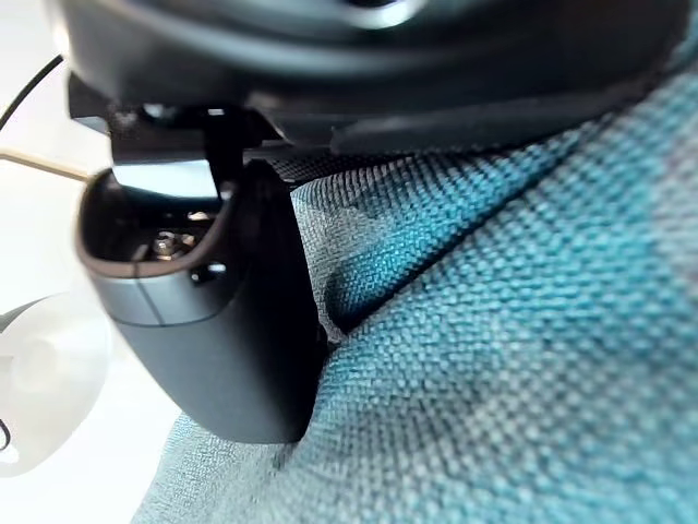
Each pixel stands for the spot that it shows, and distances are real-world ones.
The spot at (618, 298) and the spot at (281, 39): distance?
Looks like 2.1 in.
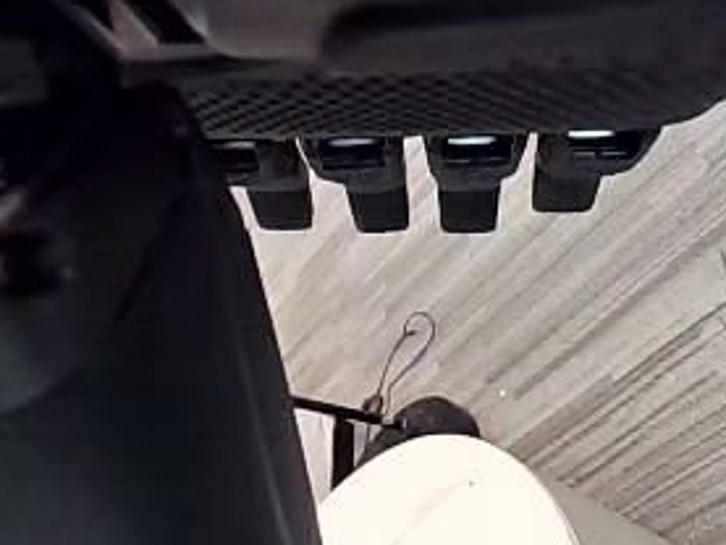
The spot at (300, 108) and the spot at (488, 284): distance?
Looks like 45.8 in.
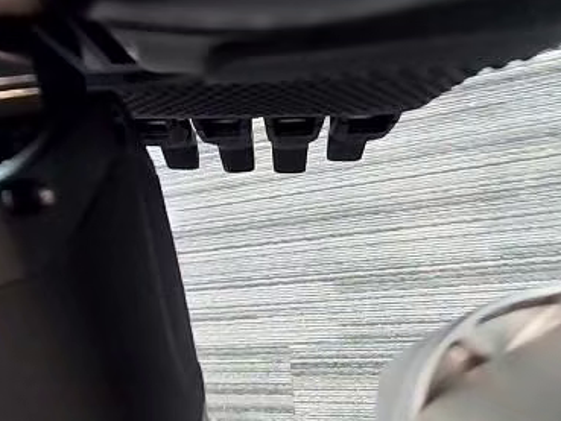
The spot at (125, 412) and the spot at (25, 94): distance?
Looks like 1.6 in.
